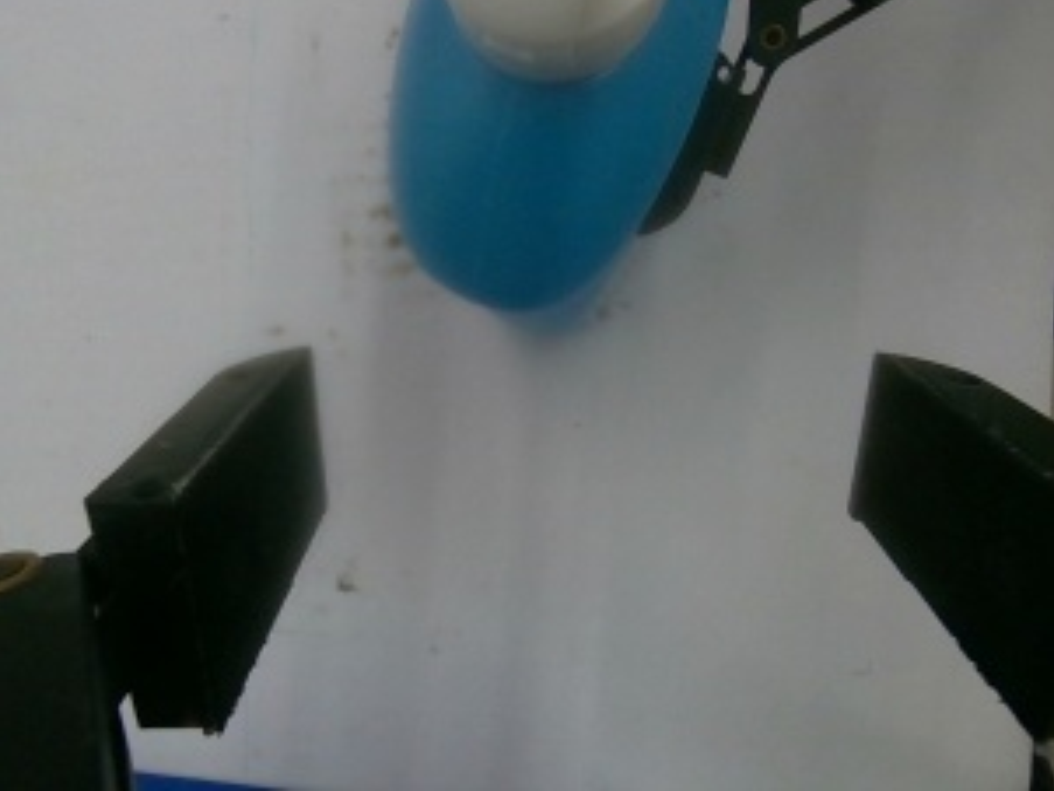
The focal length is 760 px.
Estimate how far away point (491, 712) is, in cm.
29.0
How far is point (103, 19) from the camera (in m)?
0.301
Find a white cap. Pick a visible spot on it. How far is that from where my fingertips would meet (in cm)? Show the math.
Where the fingertips would meet: at (580, 422), depth ≈ 11.4 cm
White cap: at (555, 8), depth ≈ 9.8 cm
Ahead = object depth - fingertip depth = 9.8 - 11.4 = -1.6 cm
Right of the fingertips ≈ -0.5 cm
Down from the fingertips ≈ -5.4 cm
Straight-line distance = √(ahead² + right² + down²) = √((-1.6)² + (-0.5)² + (-5.4)²) = 5.7 cm
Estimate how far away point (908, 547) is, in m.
0.092
